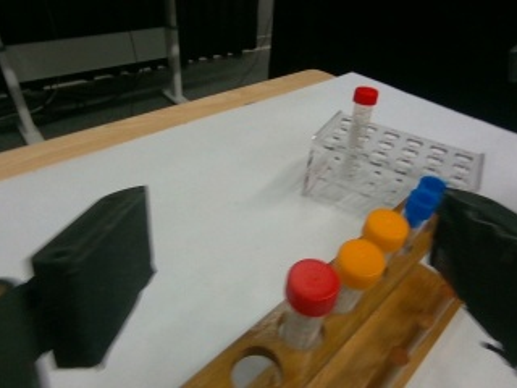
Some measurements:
I'd like to know the width of the red cap at (312, 293). No need to be exact. Use a full sentence.
=> The physical width of the red cap at (312, 293) comes out to 2 cm.
What's farther from the viewpoint: the red cap at (312, 293) or the orange cap at (385, 227)? Use a full sentence.
=> Of the red cap at (312, 293) and the orange cap at (385, 227), the camera is farther from the orange cap.
